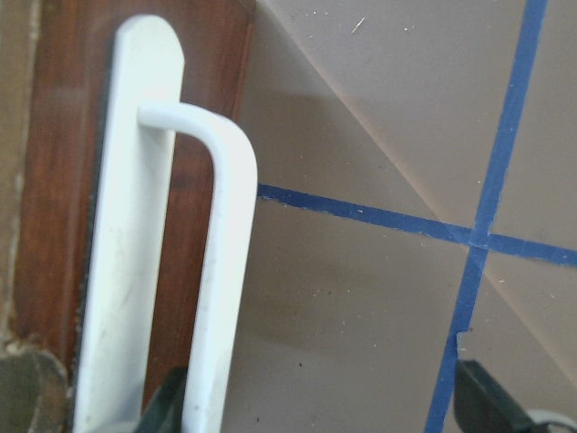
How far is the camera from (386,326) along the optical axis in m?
0.253

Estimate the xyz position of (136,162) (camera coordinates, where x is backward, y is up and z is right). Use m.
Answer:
(-0.124, 0.016, -0.045)

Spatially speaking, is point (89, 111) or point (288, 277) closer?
point (89, 111)

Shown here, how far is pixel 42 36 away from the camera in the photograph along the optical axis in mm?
97

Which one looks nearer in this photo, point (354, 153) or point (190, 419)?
point (190, 419)

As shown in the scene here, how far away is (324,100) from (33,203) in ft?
0.613

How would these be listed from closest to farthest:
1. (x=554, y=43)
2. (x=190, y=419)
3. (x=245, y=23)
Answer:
(x=190, y=419) < (x=554, y=43) < (x=245, y=23)

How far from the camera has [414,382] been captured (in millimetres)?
250

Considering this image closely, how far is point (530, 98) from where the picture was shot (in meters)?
0.222

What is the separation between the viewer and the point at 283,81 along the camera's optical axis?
0.262m

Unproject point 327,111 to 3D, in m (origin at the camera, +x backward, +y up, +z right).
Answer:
(-0.255, 0.064, 0.024)

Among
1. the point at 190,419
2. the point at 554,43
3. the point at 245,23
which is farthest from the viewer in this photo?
the point at 245,23

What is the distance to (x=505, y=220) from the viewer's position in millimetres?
230

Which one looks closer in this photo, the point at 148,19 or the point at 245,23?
the point at 148,19

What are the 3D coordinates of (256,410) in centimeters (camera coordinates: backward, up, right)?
(-28.3, -13.0, -2.1)

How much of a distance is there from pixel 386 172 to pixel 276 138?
0.237ft

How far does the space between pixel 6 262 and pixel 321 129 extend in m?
0.190

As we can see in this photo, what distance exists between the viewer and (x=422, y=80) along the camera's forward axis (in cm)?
23.8

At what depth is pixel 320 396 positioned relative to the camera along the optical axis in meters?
0.269

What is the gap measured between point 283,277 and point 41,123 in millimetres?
189

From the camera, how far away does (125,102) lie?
0.386 ft

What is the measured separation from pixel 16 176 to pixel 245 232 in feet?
0.182

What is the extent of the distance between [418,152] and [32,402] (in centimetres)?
21.1
